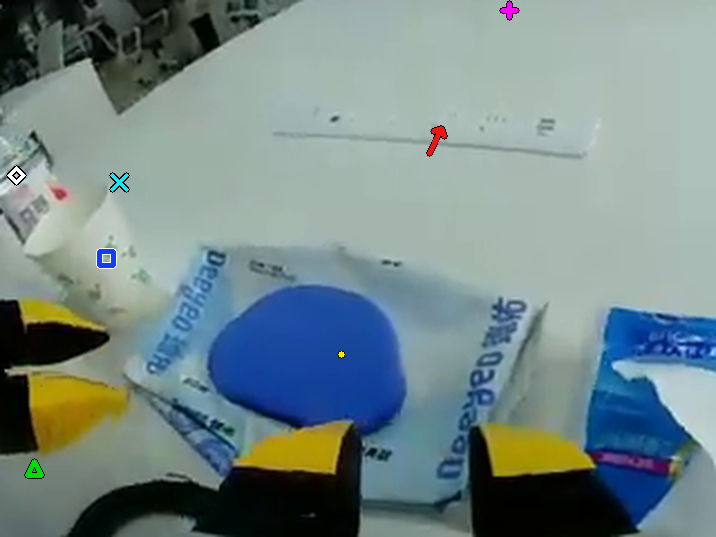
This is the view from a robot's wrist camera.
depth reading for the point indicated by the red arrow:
37.4 centimeters
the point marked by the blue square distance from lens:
26.7 centimeters
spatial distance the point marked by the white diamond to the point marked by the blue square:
10.8 centimeters
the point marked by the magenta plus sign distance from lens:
58.7 centimeters
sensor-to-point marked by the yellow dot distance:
22.0 centimeters
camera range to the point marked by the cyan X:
50.7 centimeters
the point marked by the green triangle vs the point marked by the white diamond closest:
the point marked by the green triangle
